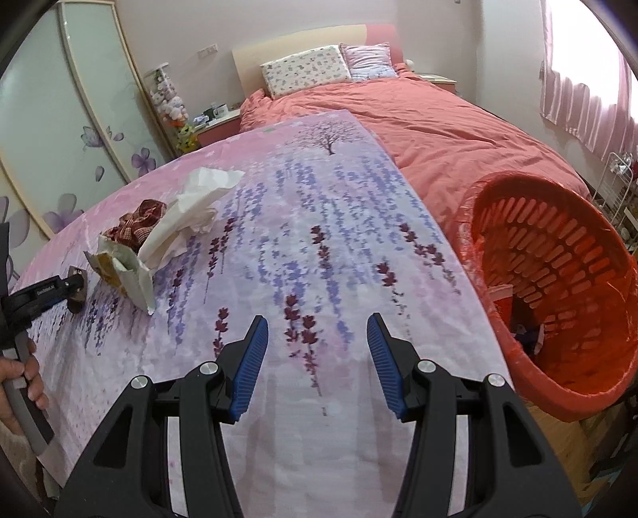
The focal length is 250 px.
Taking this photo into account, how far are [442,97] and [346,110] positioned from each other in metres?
1.27

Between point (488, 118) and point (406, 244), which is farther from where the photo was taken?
point (488, 118)

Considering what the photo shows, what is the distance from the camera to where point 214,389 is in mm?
68

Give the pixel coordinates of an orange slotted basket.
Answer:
(558, 239)

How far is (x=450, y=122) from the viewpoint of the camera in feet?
2.90

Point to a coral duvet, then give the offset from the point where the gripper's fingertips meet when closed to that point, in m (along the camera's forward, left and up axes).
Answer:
(439, 120), offset (0.793, -0.563, 0.689)

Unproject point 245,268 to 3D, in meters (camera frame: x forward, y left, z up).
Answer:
(0.182, 0.056, -0.007)

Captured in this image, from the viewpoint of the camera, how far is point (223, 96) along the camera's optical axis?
172.5cm

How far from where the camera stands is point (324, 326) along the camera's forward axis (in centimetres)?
14.2

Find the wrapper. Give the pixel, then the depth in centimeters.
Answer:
(128, 271), 15.5 centimeters

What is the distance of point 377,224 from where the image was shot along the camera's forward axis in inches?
7.38

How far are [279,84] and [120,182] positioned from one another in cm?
137.5

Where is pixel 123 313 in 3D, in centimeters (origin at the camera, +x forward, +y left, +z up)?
(17.6, 18.6, -5.2)

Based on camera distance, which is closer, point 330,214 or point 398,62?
point 330,214

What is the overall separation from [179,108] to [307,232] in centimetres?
221.9

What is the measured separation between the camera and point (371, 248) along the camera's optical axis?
0.17 m

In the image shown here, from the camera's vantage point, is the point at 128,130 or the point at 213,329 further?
the point at 128,130

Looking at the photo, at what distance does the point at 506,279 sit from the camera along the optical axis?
0.33 metres

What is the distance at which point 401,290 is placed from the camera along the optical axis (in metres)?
0.15

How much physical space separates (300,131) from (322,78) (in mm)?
1722
